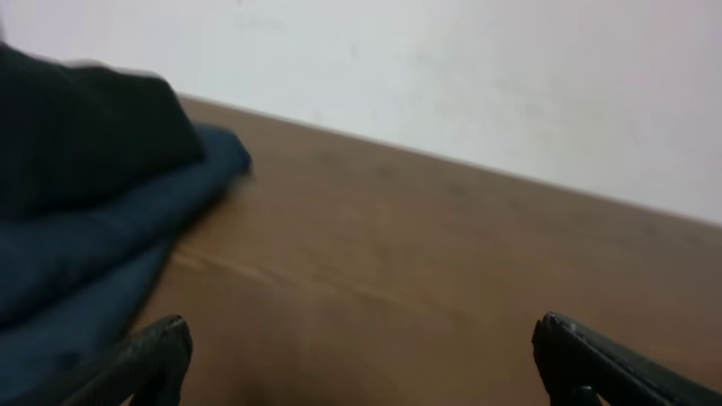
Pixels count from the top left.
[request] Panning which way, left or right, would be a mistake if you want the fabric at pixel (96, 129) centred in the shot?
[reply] right
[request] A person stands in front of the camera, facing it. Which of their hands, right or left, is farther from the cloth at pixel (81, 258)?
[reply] left
